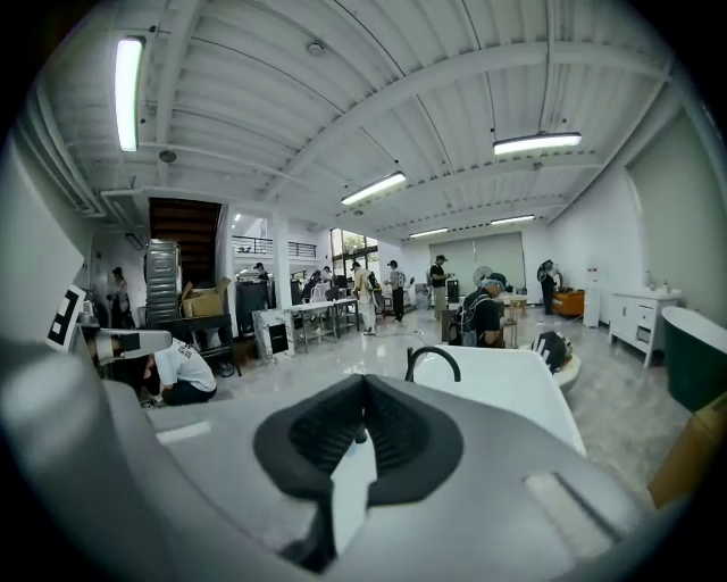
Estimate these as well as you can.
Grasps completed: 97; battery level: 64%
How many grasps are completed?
97 grasps

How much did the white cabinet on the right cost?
The photo doesn't show what the white cabinet cost, so I can't tell.

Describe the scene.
A wide fisheye view shows a bright, white-walled room with a ribbed ceiling, long lights and a shiny grey floor. Several people are standing or crouching around tables, boxes and white furnishings. A dark gripper with ribbed fingers is in the foreground.

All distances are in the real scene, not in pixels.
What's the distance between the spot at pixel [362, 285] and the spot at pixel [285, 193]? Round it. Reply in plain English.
It comes to 2.5 meters.

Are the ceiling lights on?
Yes, the long ceiling lights are lit.

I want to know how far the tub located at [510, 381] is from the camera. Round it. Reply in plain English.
Approximately 0.9 meters.

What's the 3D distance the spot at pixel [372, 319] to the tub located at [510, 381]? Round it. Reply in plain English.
Roughly 3.1 meters in a straight line.

